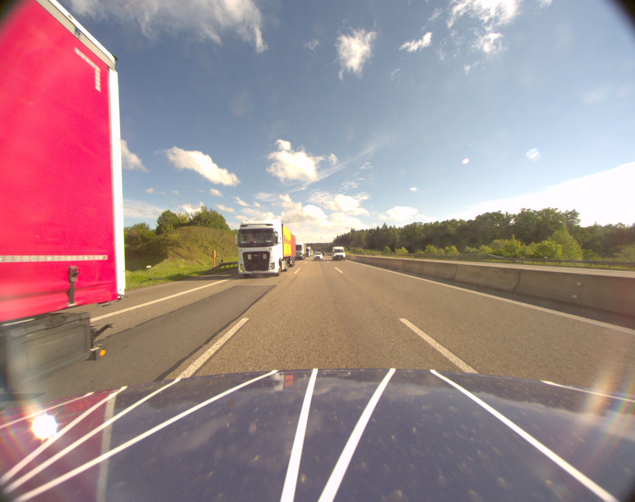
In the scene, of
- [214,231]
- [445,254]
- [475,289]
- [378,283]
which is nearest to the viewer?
[475,289]

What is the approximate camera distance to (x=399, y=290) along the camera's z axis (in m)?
9.30

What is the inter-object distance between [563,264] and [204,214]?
197 feet

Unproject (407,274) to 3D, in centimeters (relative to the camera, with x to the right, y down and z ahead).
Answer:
(590, 155, 1513)

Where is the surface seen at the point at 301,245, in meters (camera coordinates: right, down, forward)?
(-3.43, -1.09, 47.77)

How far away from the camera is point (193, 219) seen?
52.6 metres

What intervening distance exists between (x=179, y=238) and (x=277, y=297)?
93.4 ft

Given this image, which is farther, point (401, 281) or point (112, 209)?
point (401, 281)

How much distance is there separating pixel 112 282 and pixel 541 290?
10238mm

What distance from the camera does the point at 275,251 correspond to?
570 inches

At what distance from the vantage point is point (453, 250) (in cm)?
5368

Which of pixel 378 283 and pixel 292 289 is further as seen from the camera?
pixel 378 283

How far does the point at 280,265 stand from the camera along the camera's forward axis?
16008 mm

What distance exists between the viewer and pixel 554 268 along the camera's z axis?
21092 millimetres

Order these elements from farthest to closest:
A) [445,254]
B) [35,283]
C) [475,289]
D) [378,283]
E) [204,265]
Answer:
1. [445,254]
2. [204,265]
3. [378,283]
4. [475,289]
5. [35,283]

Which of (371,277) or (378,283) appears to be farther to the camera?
(371,277)

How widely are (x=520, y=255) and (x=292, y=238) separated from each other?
35.2m

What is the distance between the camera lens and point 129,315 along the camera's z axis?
6442 mm

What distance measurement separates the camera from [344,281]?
1232cm

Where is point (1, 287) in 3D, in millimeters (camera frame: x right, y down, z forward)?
(-2397, 277, 1707)

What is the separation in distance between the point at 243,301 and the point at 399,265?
14569 millimetres

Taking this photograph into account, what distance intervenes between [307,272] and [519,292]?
1305 centimetres

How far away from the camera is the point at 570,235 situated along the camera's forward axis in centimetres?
4478
